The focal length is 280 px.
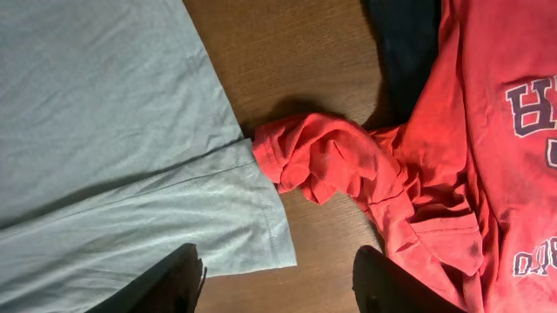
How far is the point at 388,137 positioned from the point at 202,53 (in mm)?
189

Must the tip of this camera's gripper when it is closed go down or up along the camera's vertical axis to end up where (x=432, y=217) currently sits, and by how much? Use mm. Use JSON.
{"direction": "down", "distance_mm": 22}

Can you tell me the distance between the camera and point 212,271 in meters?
0.31

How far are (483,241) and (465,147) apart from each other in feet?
0.29

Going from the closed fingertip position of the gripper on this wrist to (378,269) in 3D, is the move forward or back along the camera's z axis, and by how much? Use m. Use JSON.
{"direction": "back", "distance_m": 0.020}

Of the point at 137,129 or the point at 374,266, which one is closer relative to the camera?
the point at 374,266

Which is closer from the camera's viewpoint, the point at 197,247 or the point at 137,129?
the point at 137,129

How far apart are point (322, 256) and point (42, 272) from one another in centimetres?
30.9

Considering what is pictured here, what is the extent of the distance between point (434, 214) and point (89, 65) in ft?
1.13

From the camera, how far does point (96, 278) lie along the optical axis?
1.022 feet

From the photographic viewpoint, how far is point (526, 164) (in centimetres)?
24.7

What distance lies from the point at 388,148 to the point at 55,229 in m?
0.35

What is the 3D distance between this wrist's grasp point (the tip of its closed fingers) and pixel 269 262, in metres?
0.23

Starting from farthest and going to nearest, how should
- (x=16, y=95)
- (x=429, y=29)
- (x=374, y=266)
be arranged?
(x=16, y=95) → (x=429, y=29) → (x=374, y=266)

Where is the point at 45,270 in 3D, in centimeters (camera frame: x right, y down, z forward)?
(-25.3, 12.7, 30.7)

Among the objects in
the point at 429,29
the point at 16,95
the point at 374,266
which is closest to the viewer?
the point at 374,266

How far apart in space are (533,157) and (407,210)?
0.12 metres

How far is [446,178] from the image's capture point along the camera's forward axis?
0.840ft

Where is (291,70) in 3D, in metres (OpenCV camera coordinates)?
(0.014, -0.079, 0.261)

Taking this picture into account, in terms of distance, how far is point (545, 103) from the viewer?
0.24 metres

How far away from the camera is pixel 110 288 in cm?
31.5

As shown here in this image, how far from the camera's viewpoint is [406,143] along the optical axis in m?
0.26

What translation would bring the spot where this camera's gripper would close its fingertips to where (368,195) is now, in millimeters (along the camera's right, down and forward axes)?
(87, 2, 169)

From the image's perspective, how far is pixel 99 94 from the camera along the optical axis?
0.858 ft

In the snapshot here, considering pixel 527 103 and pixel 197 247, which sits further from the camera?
pixel 197 247

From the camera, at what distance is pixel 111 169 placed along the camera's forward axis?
0.28 meters

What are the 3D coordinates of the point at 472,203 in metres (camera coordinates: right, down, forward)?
(0.178, 0.043, 0.254)
